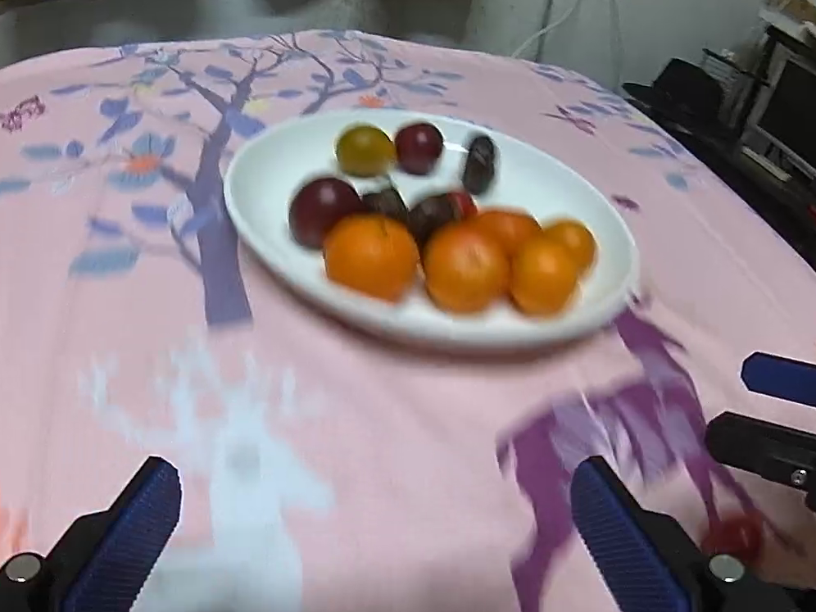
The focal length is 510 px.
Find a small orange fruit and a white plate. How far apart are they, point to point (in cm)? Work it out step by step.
Small orange fruit: pixel (369, 255), depth ~ 22.8 cm
White plate: pixel (269, 170), depth ~ 31.3 cm
Gap across the image ~ 9.6 cm
Depth gap = 31.3 - 22.8 = 8.5 cm
Total distance = sqrt(gap across the image**2 + depth gap**2) = sqrt(9.6**2 + 8.5**2) = 12.8 cm
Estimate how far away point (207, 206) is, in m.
0.300
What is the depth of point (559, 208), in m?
0.347
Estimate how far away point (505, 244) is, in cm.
26.0
